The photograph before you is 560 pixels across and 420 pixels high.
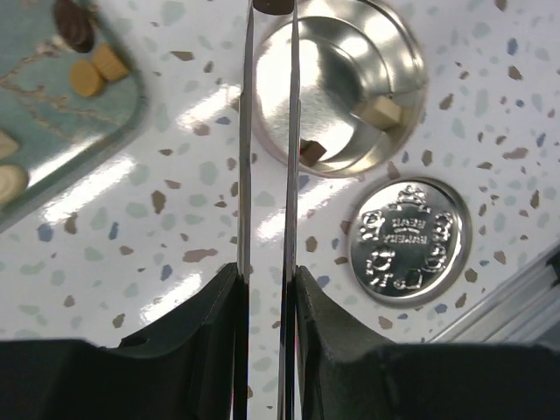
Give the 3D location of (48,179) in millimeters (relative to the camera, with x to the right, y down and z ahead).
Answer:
(-189, -26, 269)

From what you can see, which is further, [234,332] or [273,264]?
[273,264]

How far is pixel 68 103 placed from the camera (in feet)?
0.871

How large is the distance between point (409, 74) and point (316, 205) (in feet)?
0.449

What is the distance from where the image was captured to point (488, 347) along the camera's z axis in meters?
0.033

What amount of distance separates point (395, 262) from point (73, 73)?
1.077 feet

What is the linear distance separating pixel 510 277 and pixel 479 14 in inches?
11.16

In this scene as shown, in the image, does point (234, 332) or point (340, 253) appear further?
point (340, 253)

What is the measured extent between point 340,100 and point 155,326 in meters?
0.276

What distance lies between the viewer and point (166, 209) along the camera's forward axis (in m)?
0.300

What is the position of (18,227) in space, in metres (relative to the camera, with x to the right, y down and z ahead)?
(-0.221, 0.013, 0.279)

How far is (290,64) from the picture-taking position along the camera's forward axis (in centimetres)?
29.7

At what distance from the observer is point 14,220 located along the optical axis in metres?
0.274

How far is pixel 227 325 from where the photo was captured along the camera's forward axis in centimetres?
10.5

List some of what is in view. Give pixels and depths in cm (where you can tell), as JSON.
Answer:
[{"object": "tin", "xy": [412, 70], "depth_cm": 27.0}, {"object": "tray", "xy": [52, 114], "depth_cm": 26.4}, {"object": "dark chocolate", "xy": [273, 4]}]

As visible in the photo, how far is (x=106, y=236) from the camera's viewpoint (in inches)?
11.57

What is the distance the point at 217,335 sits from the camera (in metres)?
0.089

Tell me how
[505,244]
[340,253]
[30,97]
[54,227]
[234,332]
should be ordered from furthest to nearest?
[505,244]
[340,253]
[54,227]
[30,97]
[234,332]
